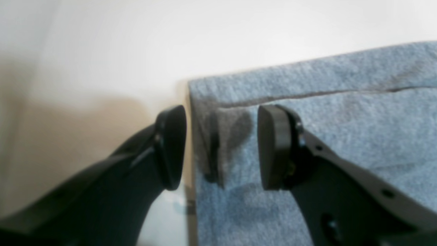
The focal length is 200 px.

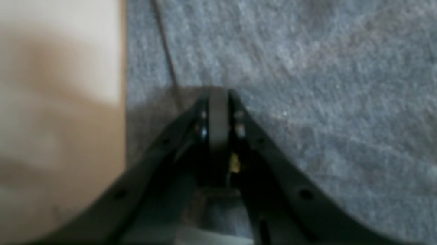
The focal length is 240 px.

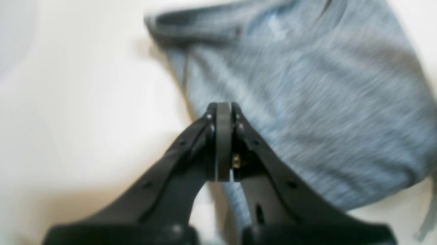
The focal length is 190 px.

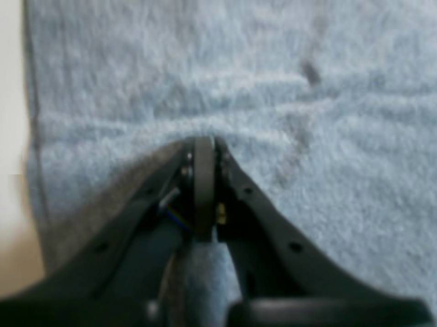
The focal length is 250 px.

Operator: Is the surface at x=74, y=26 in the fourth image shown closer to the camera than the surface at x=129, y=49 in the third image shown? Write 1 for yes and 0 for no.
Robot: 1
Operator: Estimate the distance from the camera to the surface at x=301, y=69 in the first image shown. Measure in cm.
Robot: 16.9 centimeters
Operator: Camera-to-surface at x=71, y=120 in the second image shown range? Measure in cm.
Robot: 13.5 centimeters
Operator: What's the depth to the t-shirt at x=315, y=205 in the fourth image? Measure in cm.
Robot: 14.4 centimeters
